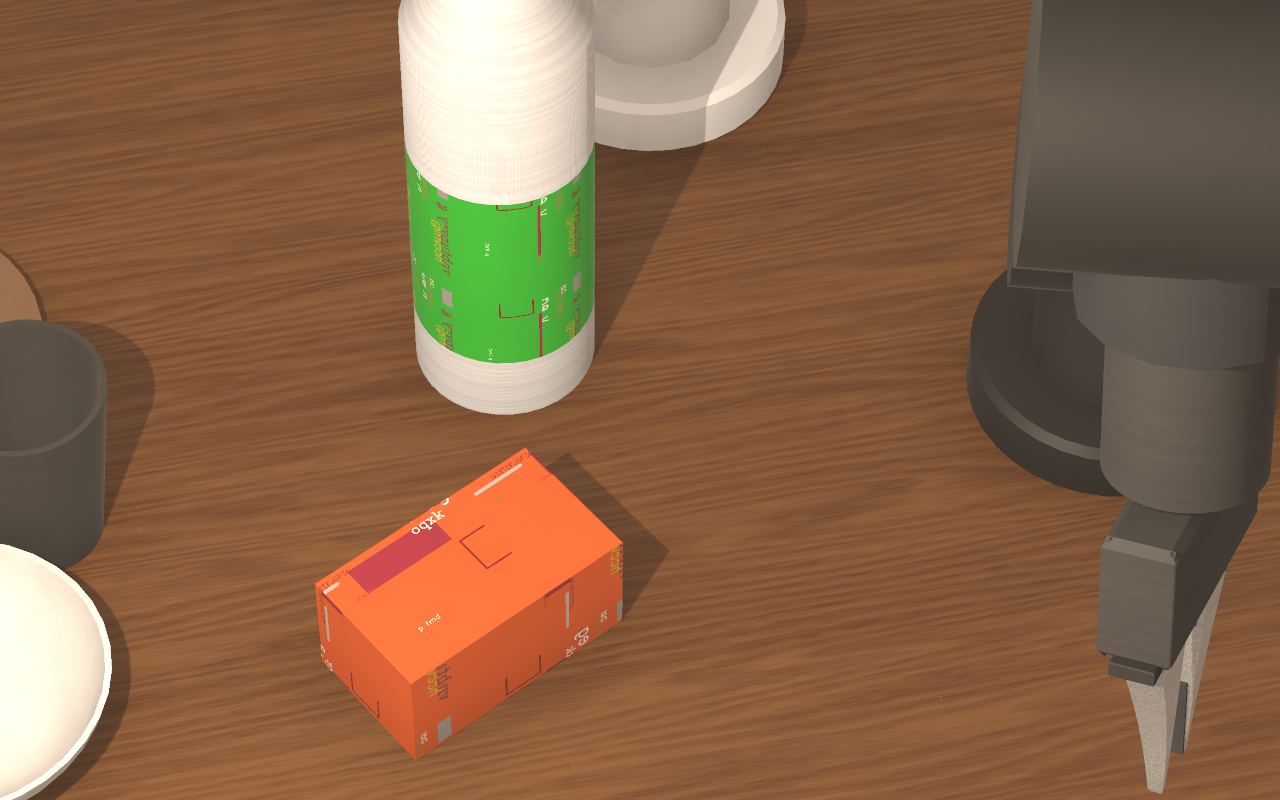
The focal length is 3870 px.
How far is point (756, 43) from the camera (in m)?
1.989
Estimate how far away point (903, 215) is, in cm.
196.4
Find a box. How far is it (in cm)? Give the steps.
Location: (470, 602)
Endpoints: (345, 685), (595, 515)
Apparent size = √((595 - 345)² + (685 - 515)²) = 302 px
True size ≈ 13.9 cm
Depth = focal length × true size / apparent size = 3870 × 13.9 / 302 = 178.1 cm
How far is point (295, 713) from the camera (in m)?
1.774
